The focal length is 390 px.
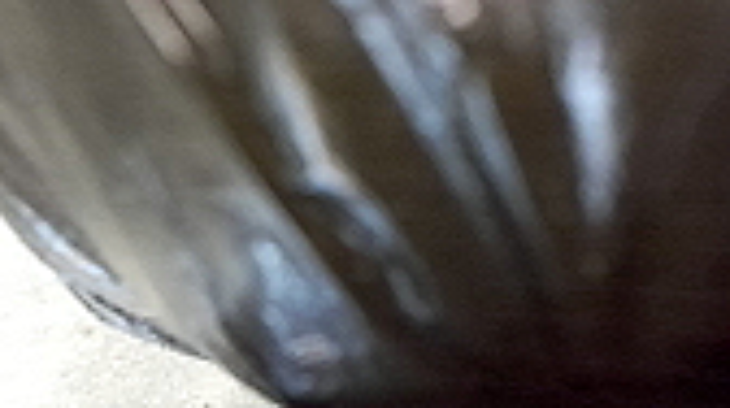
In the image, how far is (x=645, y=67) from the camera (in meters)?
0.087
